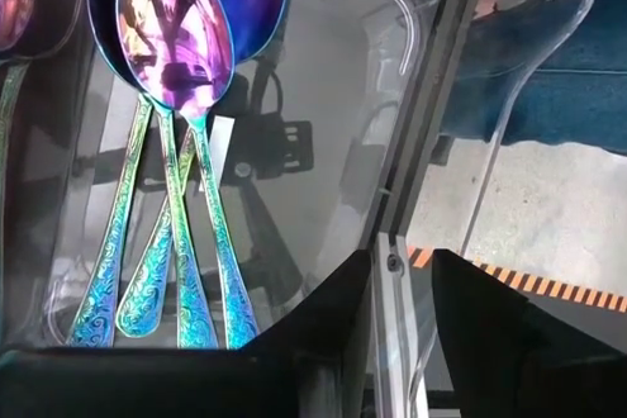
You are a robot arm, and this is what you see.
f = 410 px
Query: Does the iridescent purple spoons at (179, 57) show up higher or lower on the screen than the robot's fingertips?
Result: higher
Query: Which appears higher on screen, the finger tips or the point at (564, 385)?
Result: the finger tips
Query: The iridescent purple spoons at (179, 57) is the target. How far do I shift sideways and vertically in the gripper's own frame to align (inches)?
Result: 3.5 in to the left, then 2.0 in up
